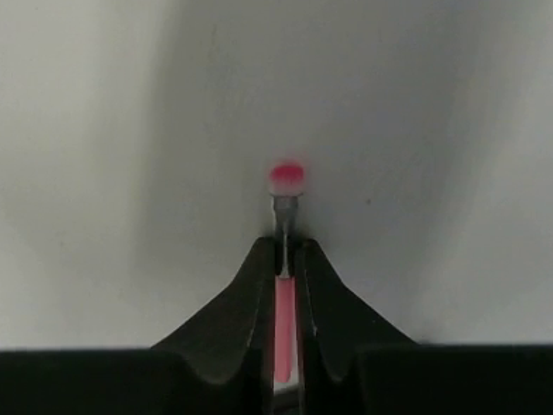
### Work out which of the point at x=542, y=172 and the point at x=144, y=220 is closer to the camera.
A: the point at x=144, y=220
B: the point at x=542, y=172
B

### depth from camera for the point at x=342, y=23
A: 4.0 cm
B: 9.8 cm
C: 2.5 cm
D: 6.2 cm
B

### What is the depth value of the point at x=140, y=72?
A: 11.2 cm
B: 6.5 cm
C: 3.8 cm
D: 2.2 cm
A

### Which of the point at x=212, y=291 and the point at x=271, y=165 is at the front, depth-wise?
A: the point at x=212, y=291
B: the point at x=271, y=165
B

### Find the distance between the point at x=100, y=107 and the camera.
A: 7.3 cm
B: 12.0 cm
B

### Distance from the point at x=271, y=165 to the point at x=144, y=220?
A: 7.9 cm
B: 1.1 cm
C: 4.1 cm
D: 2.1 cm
C

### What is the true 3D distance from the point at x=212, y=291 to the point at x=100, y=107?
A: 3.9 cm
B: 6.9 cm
B

